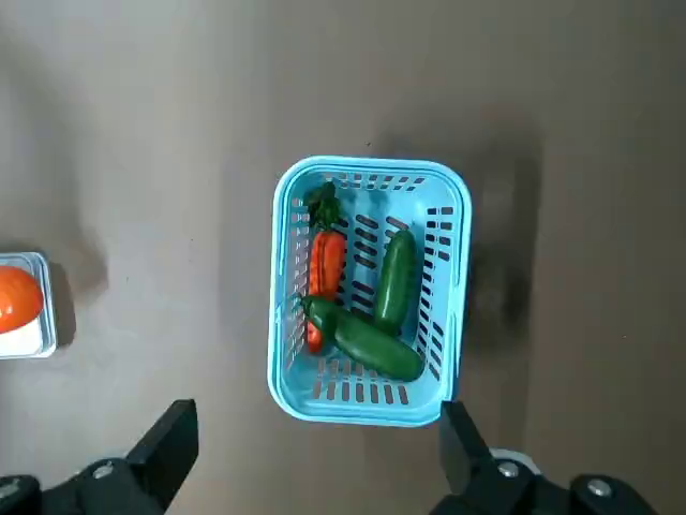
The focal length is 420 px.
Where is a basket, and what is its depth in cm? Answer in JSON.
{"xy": [283, 364], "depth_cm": 44.7}
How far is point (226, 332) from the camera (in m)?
0.589
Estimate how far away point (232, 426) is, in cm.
60.4
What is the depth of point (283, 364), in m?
0.447
